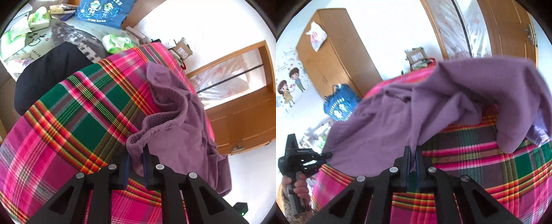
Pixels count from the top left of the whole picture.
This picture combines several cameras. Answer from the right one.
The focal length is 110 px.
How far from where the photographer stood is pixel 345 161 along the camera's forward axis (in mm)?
202

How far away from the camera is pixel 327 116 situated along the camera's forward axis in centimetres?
128.6

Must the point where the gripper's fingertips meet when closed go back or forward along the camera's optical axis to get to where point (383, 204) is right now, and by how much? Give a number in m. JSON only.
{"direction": "back", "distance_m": 0.085}

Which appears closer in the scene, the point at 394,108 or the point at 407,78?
the point at 394,108

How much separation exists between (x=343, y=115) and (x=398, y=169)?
2.693 feet

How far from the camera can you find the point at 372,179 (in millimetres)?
69

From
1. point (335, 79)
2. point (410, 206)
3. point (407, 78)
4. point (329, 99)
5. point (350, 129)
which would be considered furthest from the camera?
point (335, 79)

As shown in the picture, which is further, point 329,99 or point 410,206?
point 329,99

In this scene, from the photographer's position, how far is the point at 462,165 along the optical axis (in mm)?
142

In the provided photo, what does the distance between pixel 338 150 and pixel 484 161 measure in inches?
12.96

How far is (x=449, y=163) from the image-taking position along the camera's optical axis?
0.503ft

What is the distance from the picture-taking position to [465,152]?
0.155 m

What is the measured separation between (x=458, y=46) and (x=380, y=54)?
112.0 centimetres

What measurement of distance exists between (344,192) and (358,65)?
135.1 cm

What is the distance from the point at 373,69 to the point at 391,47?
398mm

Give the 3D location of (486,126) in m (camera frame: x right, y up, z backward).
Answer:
(0.143, -0.010, -0.169)

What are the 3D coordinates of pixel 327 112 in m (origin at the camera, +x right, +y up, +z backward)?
(-0.681, 0.069, -0.633)

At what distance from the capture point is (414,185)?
0.474ft

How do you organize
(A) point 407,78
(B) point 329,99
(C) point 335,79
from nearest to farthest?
(A) point 407,78
(B) point 329,99
(C) point 335,79

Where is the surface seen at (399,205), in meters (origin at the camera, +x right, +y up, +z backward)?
(-0.020, -0.132, -0.126)

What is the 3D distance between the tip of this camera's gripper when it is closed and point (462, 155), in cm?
8.7

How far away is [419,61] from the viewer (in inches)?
42.90

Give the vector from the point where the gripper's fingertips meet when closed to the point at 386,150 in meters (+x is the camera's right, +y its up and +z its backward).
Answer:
(-0.052, -0.020, -0.065)

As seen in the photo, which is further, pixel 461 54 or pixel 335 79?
pixel 461 54

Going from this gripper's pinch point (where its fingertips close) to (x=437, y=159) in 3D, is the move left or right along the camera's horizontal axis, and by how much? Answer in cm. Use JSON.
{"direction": "right", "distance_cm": 4.1}

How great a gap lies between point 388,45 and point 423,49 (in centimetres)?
46.0

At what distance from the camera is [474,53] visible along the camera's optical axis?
1162mm
